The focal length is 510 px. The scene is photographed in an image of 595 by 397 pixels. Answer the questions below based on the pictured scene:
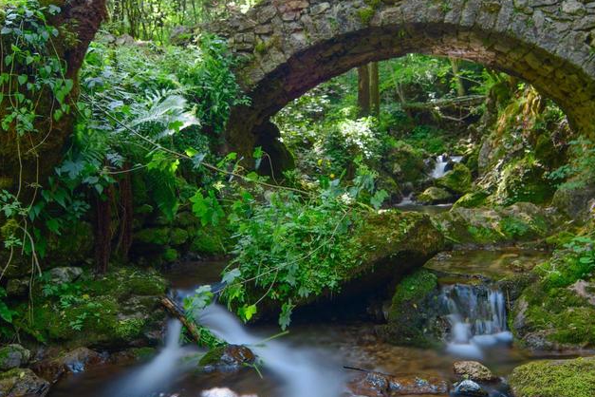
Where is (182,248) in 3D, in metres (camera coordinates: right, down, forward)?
(-1.24, 0.52, 5.68)

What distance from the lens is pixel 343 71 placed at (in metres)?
7.54

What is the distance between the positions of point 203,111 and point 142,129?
2.21 meters

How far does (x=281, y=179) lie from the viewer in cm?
817

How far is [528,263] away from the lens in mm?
5331

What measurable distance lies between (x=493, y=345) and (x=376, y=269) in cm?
109

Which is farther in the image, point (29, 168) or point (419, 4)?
point (419, 4)

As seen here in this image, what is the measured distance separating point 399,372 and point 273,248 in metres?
1.26

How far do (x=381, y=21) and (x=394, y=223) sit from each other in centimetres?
297

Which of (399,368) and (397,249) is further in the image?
(397,249)

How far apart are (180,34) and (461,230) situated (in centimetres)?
451

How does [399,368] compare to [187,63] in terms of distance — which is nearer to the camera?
[399,368]

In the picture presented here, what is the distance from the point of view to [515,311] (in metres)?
4.26

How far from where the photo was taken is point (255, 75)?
6.55m

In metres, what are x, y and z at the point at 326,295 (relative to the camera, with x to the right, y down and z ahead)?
(0.27, 0.84, 4.53)

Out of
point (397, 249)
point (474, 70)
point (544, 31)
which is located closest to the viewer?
point (397, 249)

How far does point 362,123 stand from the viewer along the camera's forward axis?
11523 millimetres

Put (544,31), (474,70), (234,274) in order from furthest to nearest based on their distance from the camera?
(474,70) → (544,31) → (234,274)

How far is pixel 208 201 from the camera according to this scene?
3388 mm

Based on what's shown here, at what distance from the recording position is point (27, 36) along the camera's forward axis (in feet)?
9.80

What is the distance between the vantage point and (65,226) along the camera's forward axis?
4028 mm

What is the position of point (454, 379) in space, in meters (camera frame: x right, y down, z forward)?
(1.05, 1.19, 3.42)

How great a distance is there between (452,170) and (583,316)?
7.89 m
